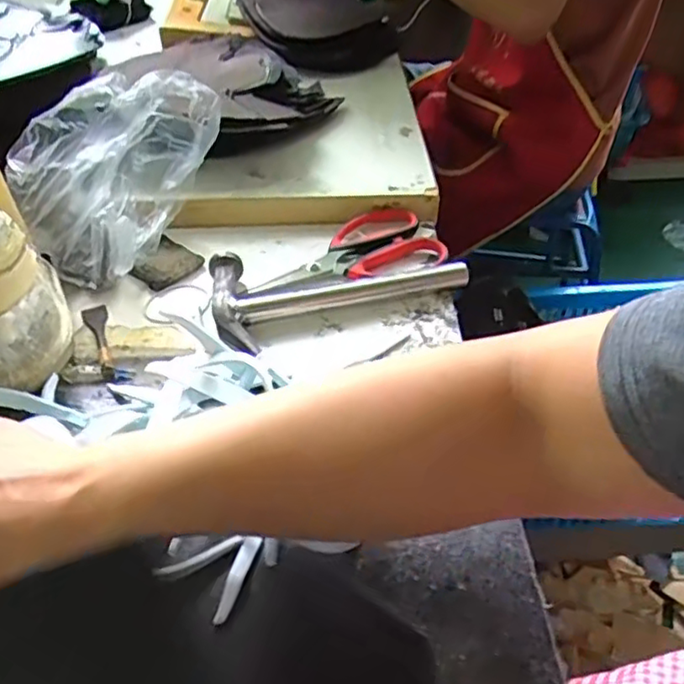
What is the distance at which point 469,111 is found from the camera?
1014 millimetres

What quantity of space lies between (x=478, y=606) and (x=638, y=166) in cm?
200.7

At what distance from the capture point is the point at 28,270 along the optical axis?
42.8 cm

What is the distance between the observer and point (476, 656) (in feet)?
1.071

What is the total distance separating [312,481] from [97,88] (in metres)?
0.376

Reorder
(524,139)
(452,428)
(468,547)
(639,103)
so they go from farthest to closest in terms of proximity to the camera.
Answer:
(639,103)
(524,139)
(468,547)
(452,428)

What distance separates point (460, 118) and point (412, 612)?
86.7cm

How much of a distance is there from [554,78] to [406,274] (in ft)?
1.753

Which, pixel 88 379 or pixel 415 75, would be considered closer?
pixel 88 379

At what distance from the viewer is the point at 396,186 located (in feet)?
2.067

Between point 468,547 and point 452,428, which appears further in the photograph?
point 468,547

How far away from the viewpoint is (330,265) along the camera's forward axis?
1.871ft

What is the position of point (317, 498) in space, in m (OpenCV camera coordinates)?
(-0.012, 0.075, 0.314)

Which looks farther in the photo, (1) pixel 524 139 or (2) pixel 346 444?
(1) pixel 524 139

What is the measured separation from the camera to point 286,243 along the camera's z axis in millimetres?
614

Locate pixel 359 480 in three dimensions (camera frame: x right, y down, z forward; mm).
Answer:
(8, 66, 310)

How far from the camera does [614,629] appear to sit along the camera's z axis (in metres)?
1.023

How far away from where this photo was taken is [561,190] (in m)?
1.076

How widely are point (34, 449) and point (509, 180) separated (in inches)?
35.30

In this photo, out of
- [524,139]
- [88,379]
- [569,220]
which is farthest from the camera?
[569,220]

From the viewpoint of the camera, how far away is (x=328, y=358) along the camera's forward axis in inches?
19.91

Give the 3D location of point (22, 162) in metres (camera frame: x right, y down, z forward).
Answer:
(-0.248, -0.139, 0.508)

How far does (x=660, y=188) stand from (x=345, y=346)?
5.997 feet
